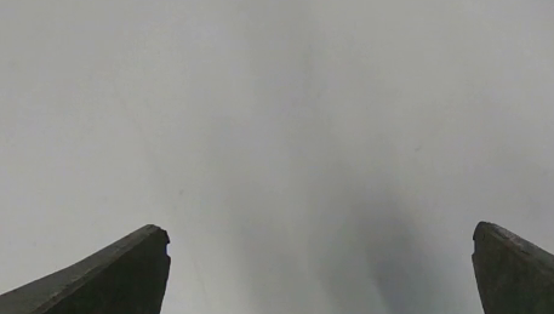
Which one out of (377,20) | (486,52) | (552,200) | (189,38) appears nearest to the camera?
(552,200)

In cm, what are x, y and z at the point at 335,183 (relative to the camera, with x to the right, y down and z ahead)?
(5.0, 2.3, 43.4)

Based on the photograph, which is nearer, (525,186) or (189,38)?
(525,186)

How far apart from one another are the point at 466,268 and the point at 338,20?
0.767 feet

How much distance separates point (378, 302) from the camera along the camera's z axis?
1.335ft

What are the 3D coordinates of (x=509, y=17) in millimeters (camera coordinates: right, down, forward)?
(186, -111, 404)

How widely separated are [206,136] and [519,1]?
28.8cm

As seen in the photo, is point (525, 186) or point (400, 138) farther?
point (400, 138)

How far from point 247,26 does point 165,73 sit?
0.092 m

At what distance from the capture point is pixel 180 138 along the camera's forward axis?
1.613 ft

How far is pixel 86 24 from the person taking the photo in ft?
1.804

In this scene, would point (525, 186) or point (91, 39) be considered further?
point (91, 39)

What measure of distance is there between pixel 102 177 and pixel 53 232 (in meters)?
0.075

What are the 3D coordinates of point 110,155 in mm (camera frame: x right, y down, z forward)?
(-158, -1, 516)

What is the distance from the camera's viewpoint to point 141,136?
50.7 centimetres

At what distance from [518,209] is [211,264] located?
0.260 m

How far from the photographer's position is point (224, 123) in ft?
1.568

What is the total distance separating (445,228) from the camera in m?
0.397

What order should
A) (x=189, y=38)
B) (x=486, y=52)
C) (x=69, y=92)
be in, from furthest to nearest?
(x=69, y=92), (x=189, y=38), (x=486, y=52)

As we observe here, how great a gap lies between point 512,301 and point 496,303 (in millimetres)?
12

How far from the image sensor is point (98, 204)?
0.512 meters

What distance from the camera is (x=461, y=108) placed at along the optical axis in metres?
0.407

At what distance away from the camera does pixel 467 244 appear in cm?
39.0
